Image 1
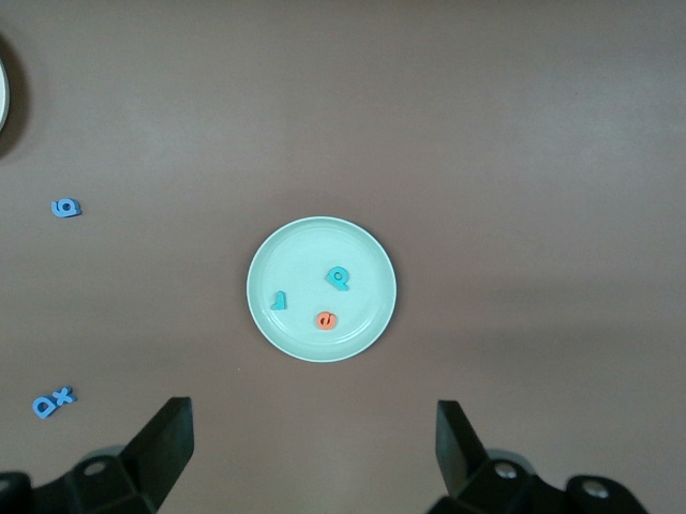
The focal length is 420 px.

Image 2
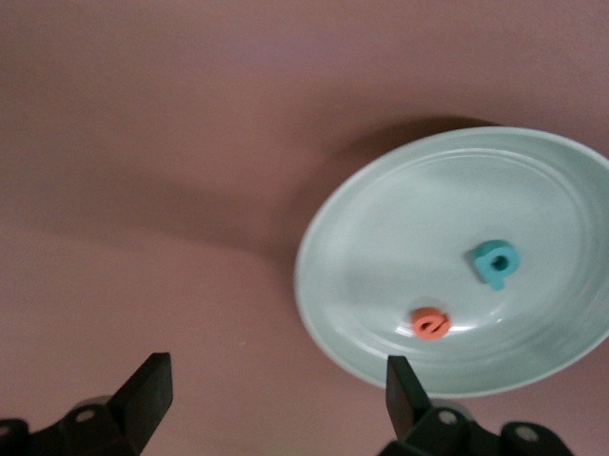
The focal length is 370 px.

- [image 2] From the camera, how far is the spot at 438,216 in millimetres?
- About 220 millimeters from the camera.
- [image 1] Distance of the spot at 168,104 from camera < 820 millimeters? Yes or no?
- Yes.
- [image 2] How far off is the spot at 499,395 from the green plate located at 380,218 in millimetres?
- 198 millimeters
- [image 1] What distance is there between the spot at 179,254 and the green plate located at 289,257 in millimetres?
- Straight line: 156 millimeters.
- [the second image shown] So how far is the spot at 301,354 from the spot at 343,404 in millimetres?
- That's roughly 70 millimeters.
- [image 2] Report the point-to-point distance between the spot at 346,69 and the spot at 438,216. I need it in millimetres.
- Looks like 99 millimeters.
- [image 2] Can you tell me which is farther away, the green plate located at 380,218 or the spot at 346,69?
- The green plate located at 380,218 is deeper.
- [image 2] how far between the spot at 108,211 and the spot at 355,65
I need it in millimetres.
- My estimate is 187 millimeters.
